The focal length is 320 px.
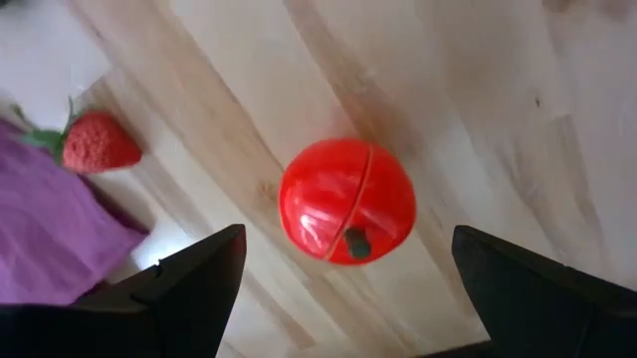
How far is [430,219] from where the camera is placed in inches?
8.00

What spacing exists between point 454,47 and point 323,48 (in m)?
0.063

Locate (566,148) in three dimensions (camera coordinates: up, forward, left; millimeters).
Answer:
(18, 174, -134)

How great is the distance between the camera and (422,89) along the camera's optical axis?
165mm

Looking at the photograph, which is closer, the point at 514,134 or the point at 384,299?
the point at 514,134

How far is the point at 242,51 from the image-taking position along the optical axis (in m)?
0.162

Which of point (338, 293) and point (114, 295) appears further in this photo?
point (338, 293)

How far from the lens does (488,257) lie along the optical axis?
0.086 meters

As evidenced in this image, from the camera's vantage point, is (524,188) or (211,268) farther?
(524,188)

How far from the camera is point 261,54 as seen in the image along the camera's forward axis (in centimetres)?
16.2

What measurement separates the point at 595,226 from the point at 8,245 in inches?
14.70

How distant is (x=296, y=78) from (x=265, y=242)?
0.113m

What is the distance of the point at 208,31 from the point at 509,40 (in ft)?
0.475

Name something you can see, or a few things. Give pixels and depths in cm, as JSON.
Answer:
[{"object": "red tomato", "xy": [347, 200], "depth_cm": 13.3}, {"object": "strawberry", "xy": [101, 144], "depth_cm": 16.5}]

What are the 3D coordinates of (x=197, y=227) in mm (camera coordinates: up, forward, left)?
(-31, 220, 85)

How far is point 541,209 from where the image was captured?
19.3cm

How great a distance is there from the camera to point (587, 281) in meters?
0.066

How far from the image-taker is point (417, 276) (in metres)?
0.228
